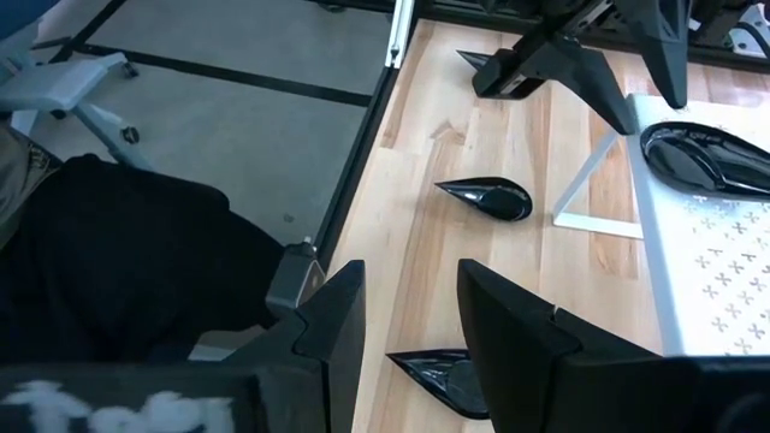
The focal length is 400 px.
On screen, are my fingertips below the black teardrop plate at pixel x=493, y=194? Yes
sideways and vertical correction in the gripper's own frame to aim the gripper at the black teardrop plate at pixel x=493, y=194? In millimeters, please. Right: 94 millimeters; down: 59 millimeters
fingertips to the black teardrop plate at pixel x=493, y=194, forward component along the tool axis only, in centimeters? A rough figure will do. Roughly 26 centimeters
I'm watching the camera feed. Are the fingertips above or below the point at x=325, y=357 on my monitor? Above
